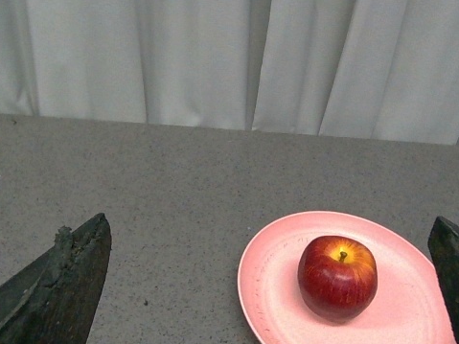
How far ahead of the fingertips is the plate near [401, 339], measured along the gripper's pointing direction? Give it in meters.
Approx. 0.157 meters.
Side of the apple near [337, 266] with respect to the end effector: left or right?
Pretty sure it's right.
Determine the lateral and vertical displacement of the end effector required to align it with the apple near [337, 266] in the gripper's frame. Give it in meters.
It's 0.091 meters right and 0.204 meters down in the gripper's frame.
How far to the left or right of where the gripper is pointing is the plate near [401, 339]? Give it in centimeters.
Just about 15.9 centimeters right.
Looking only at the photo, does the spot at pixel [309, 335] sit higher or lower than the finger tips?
The spot at pixel [309, 335] is lower in the photo.
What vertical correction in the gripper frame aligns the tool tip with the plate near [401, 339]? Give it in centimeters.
The gripper should go 27.7 centimeters down.
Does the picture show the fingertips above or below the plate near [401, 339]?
In the picture, the fingertips are above the plate near [401, 339].
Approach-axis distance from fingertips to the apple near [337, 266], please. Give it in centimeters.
The apple near [337, 266] is 18.3 centimeters ahead.
